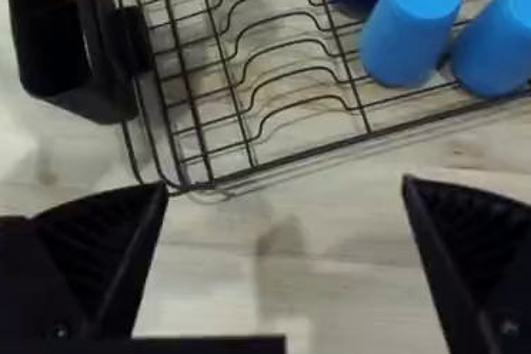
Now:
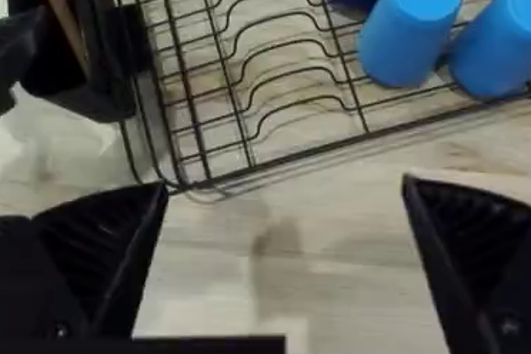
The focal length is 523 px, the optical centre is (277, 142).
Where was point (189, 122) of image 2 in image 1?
[191, 123]
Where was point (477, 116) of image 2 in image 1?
[480, 114]
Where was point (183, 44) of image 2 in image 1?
[184, 46]
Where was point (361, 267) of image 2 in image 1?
[365, 267]
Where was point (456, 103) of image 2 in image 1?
[458, 101]
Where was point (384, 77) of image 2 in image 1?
[386, 77]
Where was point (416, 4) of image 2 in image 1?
[416, 3]
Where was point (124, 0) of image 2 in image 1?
[126, 2]
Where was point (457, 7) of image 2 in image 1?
[458, 6]
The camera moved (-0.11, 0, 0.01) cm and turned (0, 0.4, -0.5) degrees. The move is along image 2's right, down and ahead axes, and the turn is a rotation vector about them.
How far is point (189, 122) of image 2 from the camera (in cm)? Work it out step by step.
In image 1: (191, 123)
Lens distortion: small
With the camera's turn undone = (191, 123) rotated by (0, -0.4, 0.5) degrees = (187, 122)
Shift in x = 187 - 189 = -2 px, too small to triangulate
Depth ≈ 48.8 cm
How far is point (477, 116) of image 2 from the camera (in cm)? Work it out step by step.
In image 1: (480, 114)
Lens distortion: small
With the camera's turn undone = (480, 114) rotated by (0, -0.4, 0.5) degrees = (476, 116)
Shift in x = 476 - 477 = -1 px, too small to triangulate
Depth ≈ 48.6 cm
